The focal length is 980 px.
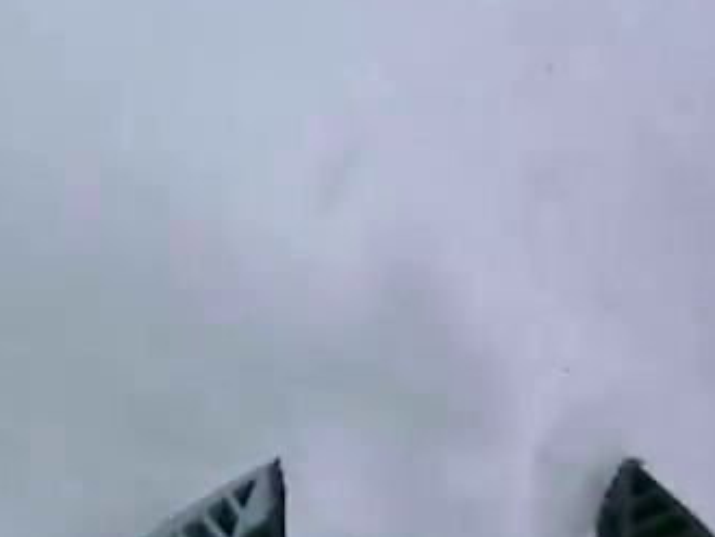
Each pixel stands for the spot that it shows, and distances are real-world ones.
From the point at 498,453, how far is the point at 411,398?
0.59 inches

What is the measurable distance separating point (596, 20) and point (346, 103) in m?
0.036

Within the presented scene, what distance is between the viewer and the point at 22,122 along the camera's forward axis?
141 mm

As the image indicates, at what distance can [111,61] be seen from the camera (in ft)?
0.461

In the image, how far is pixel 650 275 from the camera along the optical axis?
140mm

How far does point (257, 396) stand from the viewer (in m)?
0.142

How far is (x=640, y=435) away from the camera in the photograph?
0.141 m

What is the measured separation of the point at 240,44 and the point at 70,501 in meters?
0.071

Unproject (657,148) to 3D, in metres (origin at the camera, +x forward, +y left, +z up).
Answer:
(0.139, -0.042, 0.017)

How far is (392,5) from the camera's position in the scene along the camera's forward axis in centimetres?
13.9

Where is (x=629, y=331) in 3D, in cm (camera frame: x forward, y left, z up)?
(14.0, -3.9, -0.9)

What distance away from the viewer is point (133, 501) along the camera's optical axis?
143 mm

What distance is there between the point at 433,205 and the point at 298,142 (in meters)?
0.021

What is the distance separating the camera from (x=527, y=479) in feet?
0.465

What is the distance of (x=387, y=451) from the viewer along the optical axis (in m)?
0.142

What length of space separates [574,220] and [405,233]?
24 mm

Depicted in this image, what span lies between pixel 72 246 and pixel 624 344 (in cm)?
8.1

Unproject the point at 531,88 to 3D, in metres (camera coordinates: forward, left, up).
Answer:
(0.139, -0.024, 0.025)
